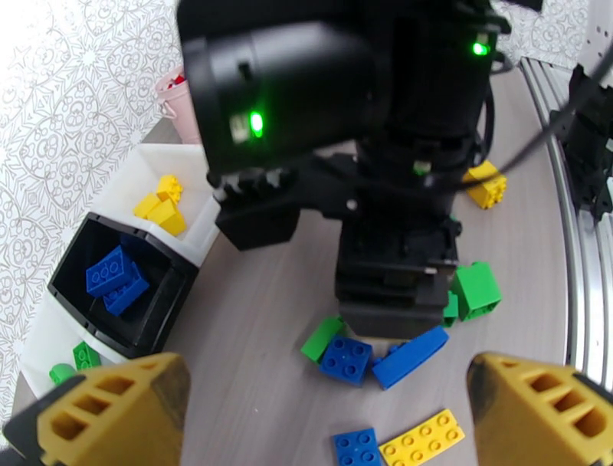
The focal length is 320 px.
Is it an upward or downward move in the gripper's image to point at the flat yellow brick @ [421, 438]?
down

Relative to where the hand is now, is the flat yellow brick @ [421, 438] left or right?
right

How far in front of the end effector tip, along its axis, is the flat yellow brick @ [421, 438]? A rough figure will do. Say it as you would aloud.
four centimetres

